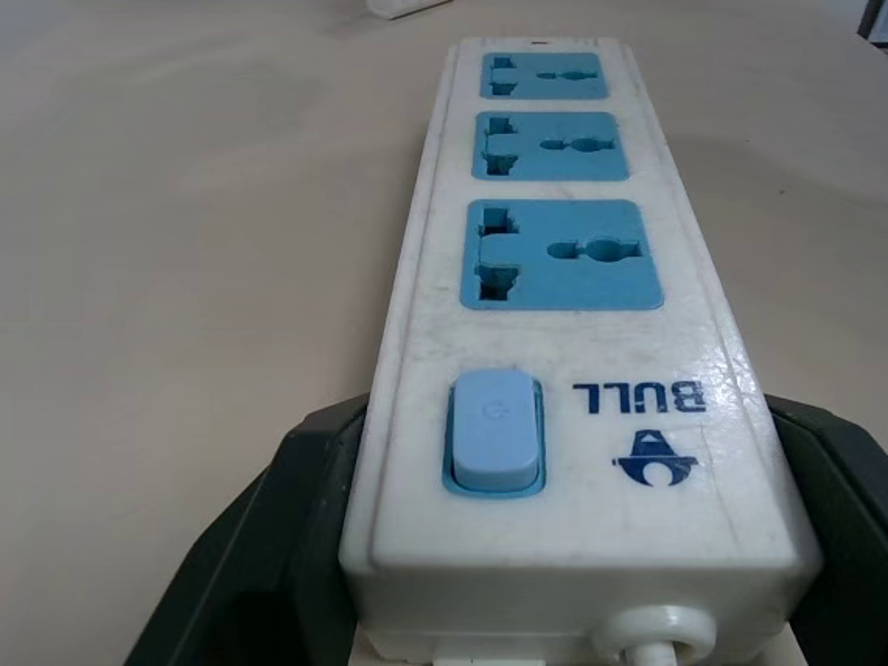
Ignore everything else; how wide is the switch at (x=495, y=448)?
11 mm.
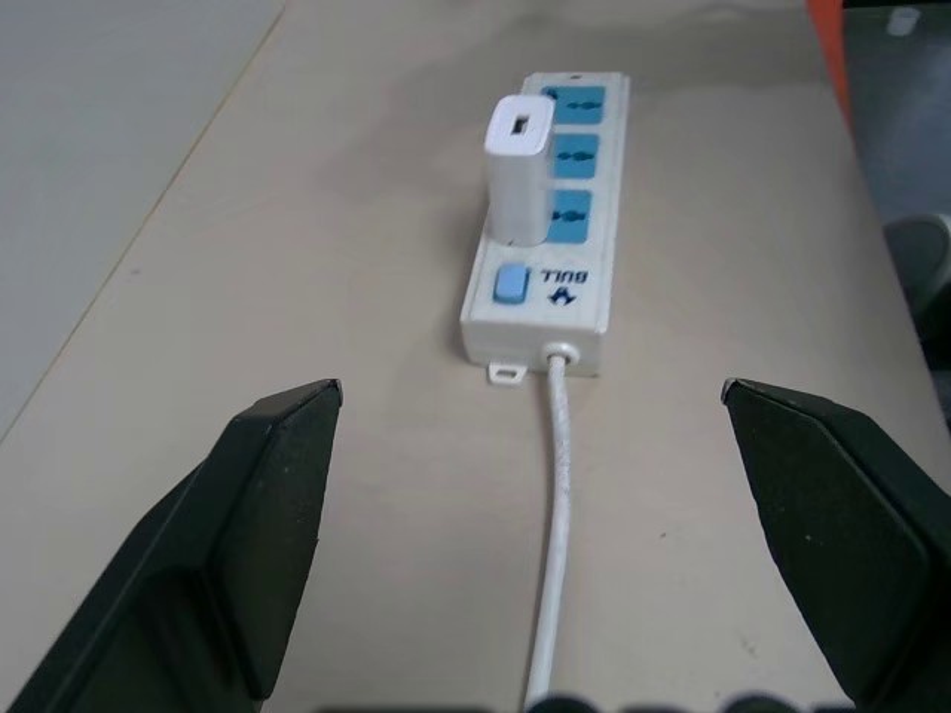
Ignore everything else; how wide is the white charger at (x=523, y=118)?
22 mm.
